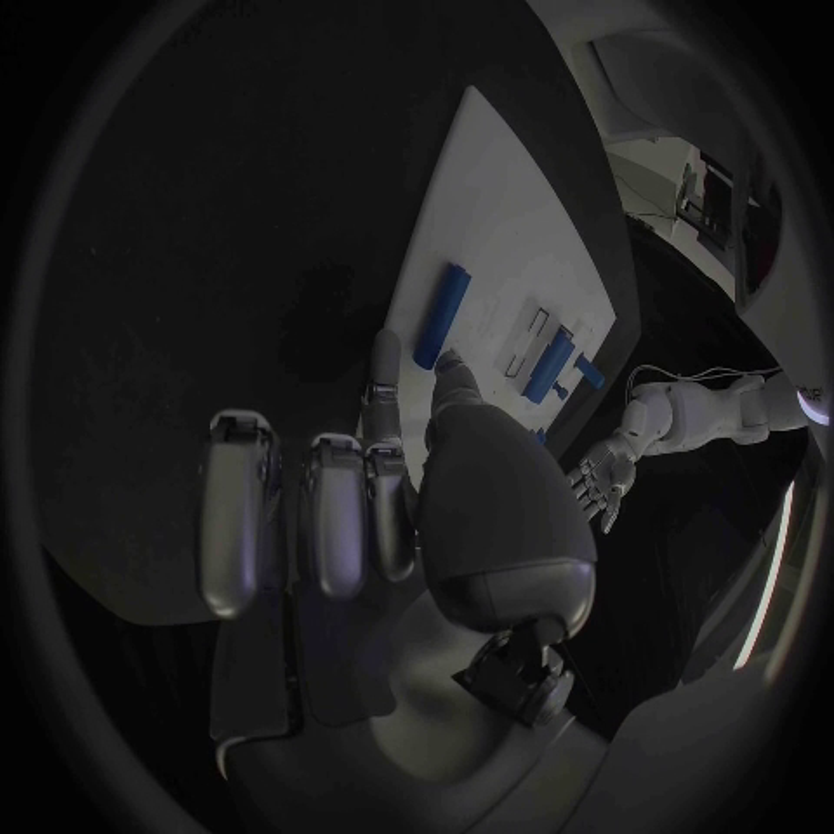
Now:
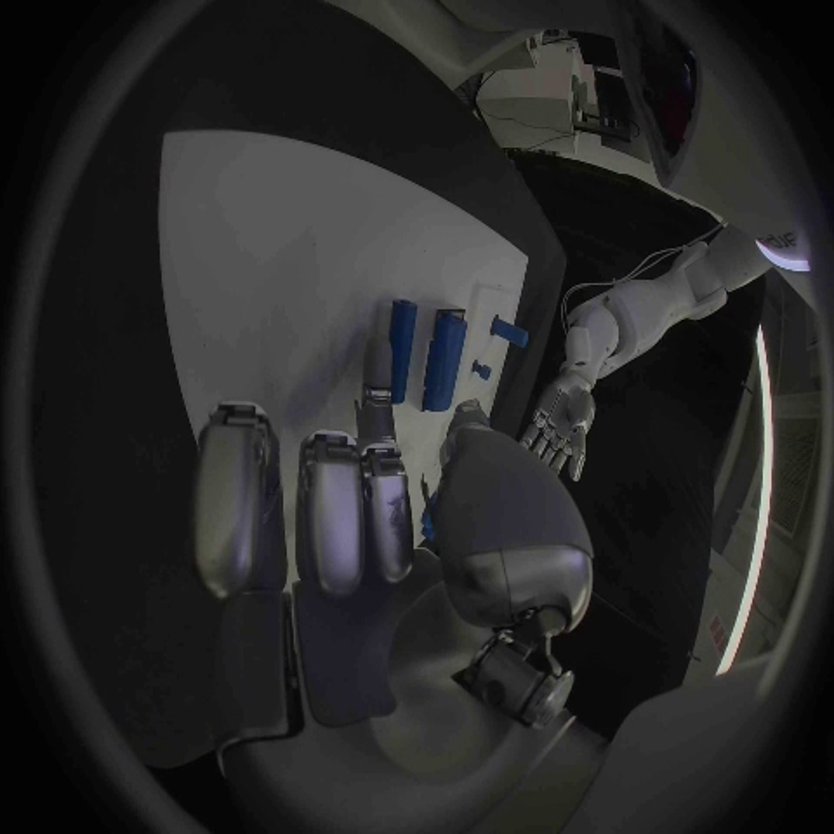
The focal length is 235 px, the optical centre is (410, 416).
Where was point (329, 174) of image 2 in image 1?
[534, 189]
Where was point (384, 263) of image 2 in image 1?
[539, 271]
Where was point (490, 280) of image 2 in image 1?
[587, 322]
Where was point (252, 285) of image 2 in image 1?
[472, 232]
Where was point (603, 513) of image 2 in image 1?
[603, 583]
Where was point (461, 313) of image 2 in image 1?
[570, 336]
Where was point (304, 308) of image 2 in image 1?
[491, 271]
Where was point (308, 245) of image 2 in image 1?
[509, 229]
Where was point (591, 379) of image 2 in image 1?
[638, 452]
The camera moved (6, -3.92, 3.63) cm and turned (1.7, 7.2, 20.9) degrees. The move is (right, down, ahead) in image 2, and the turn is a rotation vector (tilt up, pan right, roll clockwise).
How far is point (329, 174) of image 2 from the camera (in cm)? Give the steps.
In image 1: (534, 189)
Lens distortion: too large to triangulate
Depth by eye: about 8.9 cm
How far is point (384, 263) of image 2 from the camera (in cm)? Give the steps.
In image 1: (539, 271)
Lens distortion: too large to triangulate
Depth by eye: about 13.5 cm
